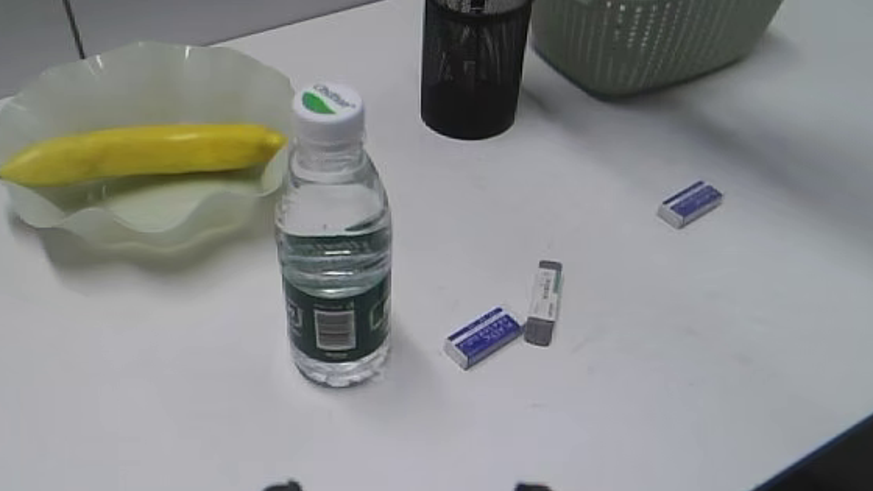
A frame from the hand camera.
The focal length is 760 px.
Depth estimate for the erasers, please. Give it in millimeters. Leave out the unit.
454

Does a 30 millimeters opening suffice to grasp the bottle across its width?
Nope

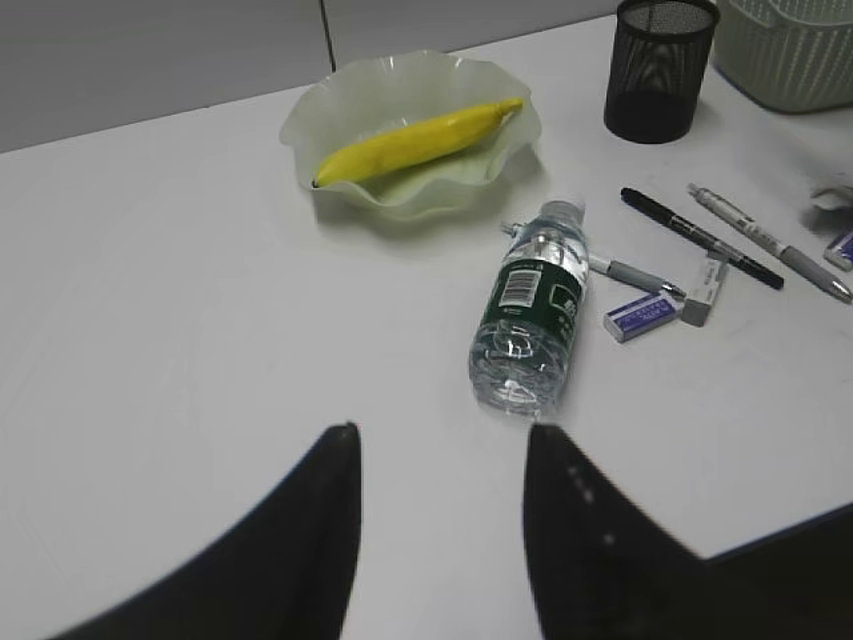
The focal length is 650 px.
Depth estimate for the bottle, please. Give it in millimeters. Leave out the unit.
386

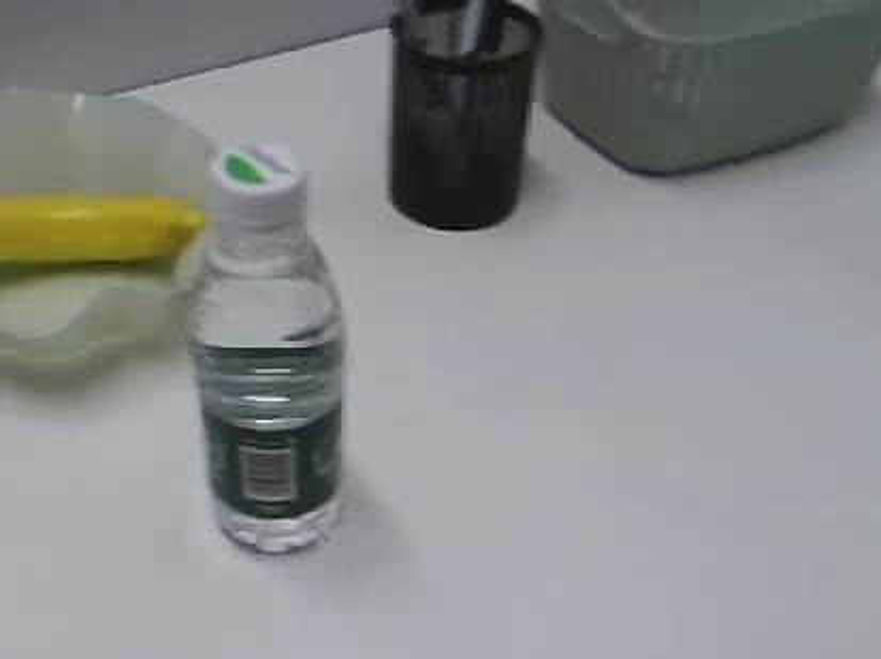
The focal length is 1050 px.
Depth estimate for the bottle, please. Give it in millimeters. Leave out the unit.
375

